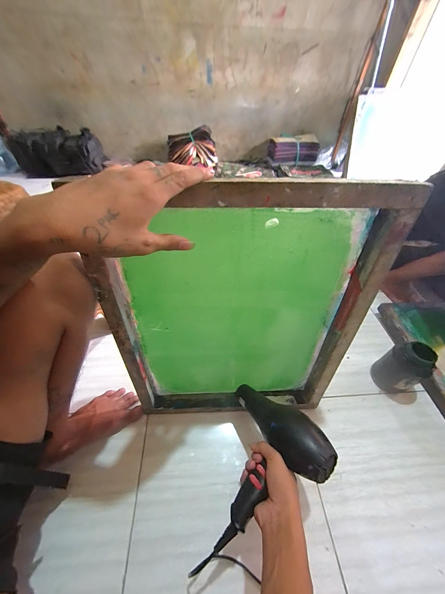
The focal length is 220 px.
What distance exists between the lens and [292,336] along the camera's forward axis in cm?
47.5

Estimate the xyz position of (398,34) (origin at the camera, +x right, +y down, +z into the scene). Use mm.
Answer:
(1183, -1767, 1494)

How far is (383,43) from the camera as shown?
1534mm

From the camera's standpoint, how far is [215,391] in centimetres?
59.9

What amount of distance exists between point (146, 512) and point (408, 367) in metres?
0.70

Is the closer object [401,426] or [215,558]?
[215,558]

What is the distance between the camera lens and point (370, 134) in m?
1.90

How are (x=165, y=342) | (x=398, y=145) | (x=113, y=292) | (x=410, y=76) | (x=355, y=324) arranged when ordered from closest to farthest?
1. (x=113, y=292)
2. (x=355, y=324)
3. (x=165, y=342)
4. (x=410, y=76)
5. (x=398, y=145)

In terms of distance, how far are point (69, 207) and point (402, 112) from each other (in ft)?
8.65

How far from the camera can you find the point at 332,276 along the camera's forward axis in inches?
15.21

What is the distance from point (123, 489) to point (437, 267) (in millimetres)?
1085

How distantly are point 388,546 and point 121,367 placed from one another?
73.8 cm

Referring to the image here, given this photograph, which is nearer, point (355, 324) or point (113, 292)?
point (113, 292)

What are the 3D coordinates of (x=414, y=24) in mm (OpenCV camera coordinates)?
(1229, -1744, 1424)

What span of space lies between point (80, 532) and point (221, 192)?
690 mm

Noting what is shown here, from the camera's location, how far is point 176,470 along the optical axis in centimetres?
51.7

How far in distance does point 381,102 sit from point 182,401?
2.46 m

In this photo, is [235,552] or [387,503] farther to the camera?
[387,503]

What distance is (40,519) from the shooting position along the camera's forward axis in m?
0.46

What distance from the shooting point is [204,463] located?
526 mm

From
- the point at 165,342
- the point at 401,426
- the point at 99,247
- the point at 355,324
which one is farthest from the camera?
the point at 401,426

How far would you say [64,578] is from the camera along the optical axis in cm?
40.9

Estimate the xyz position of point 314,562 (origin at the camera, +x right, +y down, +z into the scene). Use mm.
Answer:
(175, 505, 422)
